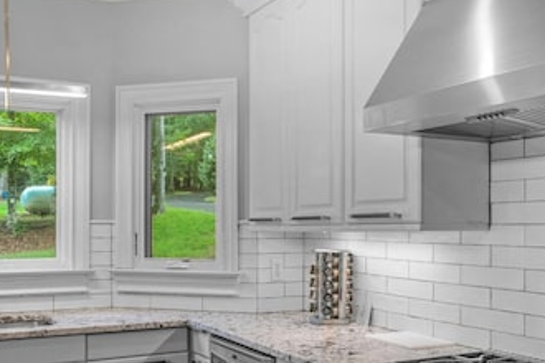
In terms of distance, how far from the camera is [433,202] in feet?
8.21

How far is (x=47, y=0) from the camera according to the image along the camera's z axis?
4.00 meters

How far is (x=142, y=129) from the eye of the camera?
407 centimetres

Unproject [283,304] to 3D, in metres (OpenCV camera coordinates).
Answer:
(0.06, 0.68, 3.83)

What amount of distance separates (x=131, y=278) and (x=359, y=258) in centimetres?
139

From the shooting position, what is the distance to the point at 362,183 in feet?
9.09

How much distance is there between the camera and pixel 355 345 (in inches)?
106

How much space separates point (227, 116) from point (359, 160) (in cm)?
128

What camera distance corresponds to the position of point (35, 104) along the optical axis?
3.97 meters

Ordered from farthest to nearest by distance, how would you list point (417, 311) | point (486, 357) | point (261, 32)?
point (261, 32) → point (417, 311) → point (486, 357)

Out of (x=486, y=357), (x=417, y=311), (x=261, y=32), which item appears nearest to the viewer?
(x=486, y=357)

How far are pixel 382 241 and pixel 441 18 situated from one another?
1.22 m

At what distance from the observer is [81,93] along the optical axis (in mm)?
3631

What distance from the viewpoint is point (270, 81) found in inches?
137

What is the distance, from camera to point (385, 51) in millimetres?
2670

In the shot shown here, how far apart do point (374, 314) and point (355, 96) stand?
3.42 ft

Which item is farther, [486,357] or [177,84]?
[177,84]

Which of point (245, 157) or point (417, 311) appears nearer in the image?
point (417, 311)

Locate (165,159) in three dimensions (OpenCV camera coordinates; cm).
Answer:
(-62, -13, 409)

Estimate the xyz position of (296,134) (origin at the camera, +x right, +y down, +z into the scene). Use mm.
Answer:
(111, -215, 3239)

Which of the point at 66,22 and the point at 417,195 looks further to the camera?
the point at 66,22

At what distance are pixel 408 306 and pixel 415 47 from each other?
1216 mm

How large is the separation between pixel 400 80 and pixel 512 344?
1.05 metres
